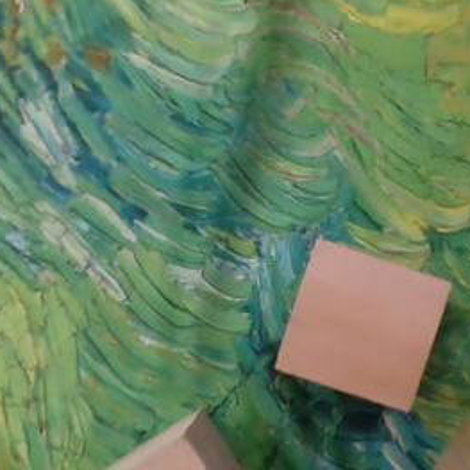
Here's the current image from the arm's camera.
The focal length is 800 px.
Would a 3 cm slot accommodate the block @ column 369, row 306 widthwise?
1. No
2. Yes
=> 1
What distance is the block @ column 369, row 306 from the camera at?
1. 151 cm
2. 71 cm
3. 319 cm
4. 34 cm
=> 4
